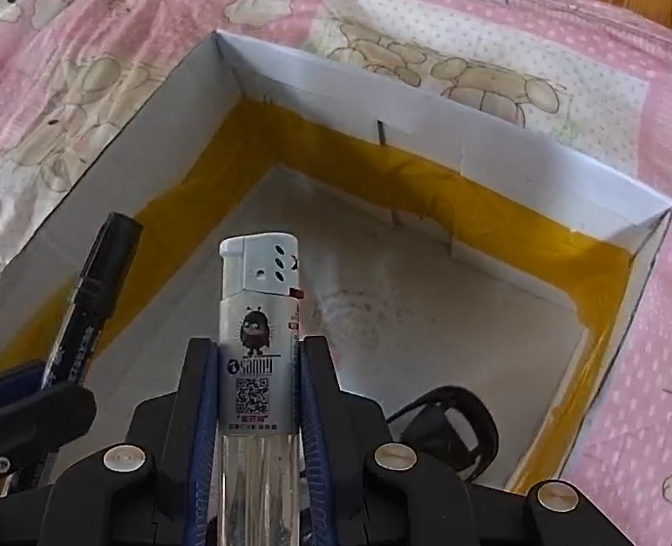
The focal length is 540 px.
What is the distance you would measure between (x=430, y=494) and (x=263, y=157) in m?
0.276

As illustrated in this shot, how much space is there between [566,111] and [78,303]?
305 millimetres

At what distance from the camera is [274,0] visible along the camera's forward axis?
403 mm

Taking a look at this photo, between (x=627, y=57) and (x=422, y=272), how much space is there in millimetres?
213

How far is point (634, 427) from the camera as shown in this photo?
248mm

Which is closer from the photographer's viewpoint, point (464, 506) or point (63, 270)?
point (464, 506)

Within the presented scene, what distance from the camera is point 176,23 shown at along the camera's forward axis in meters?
0.416

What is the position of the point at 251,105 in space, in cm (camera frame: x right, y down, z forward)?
(-4.5, -9.1, 28.1)

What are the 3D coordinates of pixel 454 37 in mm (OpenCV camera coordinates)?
(89, -162, 349)

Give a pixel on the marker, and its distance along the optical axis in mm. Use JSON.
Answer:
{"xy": [98, 296], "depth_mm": 161}

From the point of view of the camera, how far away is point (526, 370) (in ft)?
0.894

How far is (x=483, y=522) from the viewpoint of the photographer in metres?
0.075

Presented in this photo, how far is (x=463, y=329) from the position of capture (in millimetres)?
288

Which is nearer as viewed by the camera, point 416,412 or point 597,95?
point 416,412

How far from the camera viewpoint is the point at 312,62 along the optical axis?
0.222 m

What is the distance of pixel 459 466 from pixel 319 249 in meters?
0.151

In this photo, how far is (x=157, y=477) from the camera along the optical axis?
0.255 ft

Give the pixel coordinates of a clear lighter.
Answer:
(259, 327)
